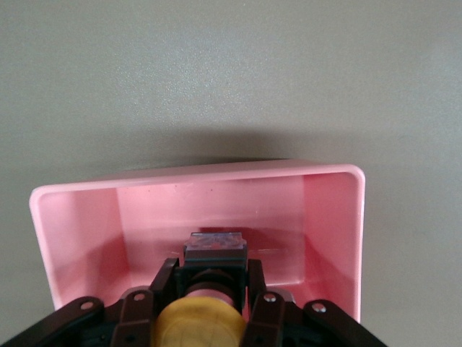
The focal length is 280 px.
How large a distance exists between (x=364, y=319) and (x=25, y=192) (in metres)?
0.265

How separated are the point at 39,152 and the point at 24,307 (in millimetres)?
117

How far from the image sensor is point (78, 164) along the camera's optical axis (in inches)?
7.31

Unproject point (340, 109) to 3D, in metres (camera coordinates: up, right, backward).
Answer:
(0.043, 0.071, -0.184)

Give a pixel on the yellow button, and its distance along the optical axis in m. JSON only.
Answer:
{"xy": [195, 325], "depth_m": 0.100}

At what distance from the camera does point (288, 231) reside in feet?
0.651

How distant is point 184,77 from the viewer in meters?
0.177

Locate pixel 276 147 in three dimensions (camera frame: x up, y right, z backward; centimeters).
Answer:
(1.8, 2.9, -18.7)

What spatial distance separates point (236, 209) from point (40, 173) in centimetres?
13.4

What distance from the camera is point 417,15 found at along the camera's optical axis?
17.4 centimetres

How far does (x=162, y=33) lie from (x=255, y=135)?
0.284ft

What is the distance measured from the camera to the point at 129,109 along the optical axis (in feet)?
0.590

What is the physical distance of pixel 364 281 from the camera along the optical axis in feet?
0.687

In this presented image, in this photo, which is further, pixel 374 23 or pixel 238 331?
pixel 374 23

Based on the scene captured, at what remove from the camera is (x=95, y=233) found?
0.522 feet

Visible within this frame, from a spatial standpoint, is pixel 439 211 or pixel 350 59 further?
pixel 439 211

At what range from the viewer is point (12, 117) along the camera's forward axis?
0.586 feet

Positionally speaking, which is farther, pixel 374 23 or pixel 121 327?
pixel 374 23
